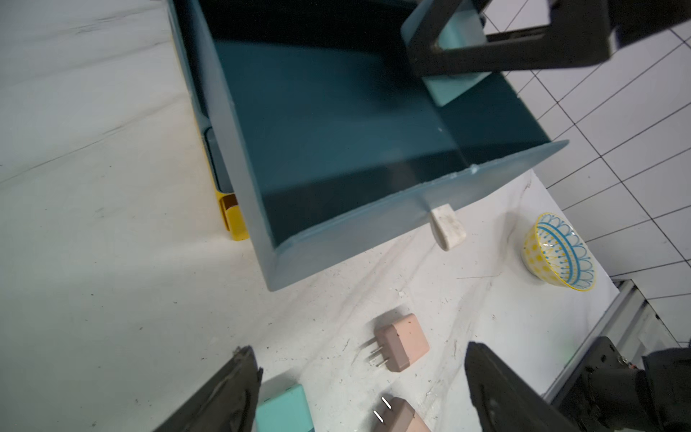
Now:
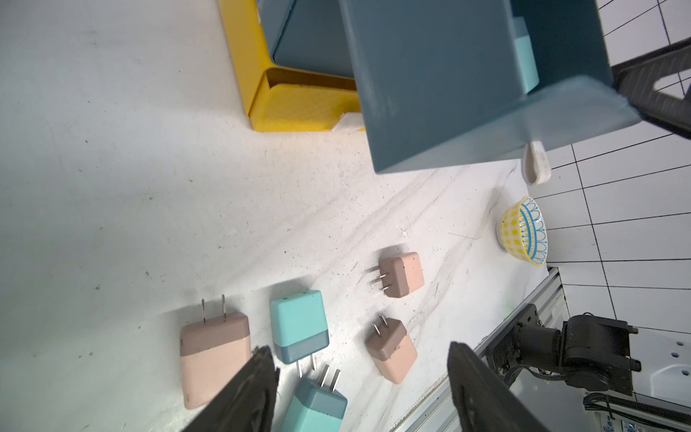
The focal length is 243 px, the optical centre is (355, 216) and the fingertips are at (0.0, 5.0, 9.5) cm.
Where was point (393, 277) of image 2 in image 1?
[389, 349]
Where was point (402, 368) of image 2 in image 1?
out of view
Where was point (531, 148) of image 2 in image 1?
[433, 216]
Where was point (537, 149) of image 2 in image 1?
[440, 214]
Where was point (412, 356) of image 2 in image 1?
out of view
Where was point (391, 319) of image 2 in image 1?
[397, 398]
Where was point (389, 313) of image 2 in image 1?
[397, 391]
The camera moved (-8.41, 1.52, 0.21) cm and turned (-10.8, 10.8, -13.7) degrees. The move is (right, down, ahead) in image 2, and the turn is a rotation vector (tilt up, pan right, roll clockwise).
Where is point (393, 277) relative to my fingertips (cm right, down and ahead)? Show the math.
In image 1: (389, 349)
Lens distortion: small
Without the rotation = (389, 349) rotated by (10.8, -10.8, 13.7) degrees = (318, 294)
Parallax in x = 318 − 393 = -75 px
Pixels from centre = 318 − 355 = -37 px
Depth = (focal length × move right − pixels from centre × move ahead) / parallax = (243 × (-8.41) − (-37) × 0.21) / (-75) = (-2043.63 − (-7.77)) / (-75) = -2035.86 / (-75) = 27.1 cm
Right of the camera ≈ 4.3 cm
Down from the camera ≈ 6.4 cm
From the fingertips = (right, down, depth) − fingertips = (4.3, 6.4, 27.1) − (0.0, 5.0, 9.5) = (4.3, 1.4, 17.6) cm
Would closing now pinch that exact spot? no
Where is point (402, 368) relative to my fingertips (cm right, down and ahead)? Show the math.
In image 1: out of view, so can't triangulate
Depth ≈ 25.7 cm
Right of the camera ≈ 5.0 cm
Down from the camera ≈ 15.1 cm
From the fingertips = (right, down, depth) − fingertips = (5.0, 15.1, 25.7) − (0.0, 5.0, 9.5) = (5.0, 10.1, 16.2) cm
Would closing now pinch that exact spot? no
